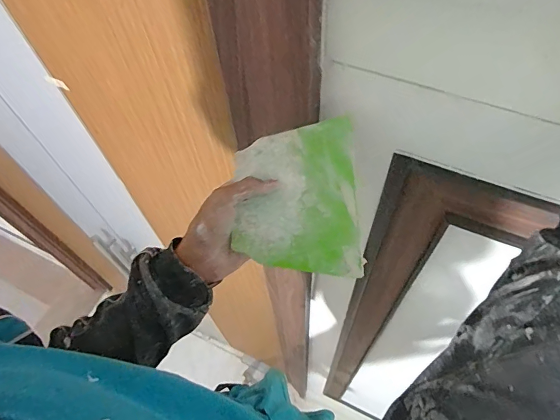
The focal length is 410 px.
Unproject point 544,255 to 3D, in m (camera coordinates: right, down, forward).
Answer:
(0.156, 0.027, 0.241)

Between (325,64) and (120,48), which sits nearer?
(325,64)

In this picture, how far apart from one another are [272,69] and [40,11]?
1.646 ft

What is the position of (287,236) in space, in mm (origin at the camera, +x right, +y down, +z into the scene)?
(8, 26, 406)

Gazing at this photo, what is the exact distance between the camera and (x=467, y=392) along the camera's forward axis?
0.232 metres

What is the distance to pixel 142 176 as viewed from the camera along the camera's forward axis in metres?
0.953

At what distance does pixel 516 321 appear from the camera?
23.4 cm

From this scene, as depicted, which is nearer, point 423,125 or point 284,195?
point 284,195

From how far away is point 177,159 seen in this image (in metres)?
0.896

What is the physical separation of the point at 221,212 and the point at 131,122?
0.579 m

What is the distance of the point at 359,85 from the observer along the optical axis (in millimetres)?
459

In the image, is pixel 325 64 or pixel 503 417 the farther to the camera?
pixel 325 64

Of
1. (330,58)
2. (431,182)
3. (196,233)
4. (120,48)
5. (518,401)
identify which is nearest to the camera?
(518,401)

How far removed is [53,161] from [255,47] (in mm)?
1355

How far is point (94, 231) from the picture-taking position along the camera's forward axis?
63.23 inches

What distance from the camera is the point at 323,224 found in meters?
0.407

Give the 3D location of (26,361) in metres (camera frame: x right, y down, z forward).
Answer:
(-0.164, 0.098, 0.263)

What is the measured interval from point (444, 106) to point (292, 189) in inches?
7.65

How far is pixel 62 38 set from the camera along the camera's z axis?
75.6cm

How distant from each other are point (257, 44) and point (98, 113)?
0.557 meters

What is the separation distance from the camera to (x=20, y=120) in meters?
1.432

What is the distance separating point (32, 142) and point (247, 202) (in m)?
1.414

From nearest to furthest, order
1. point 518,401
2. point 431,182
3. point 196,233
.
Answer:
point 518,401 < point 196,233 < point 431,182
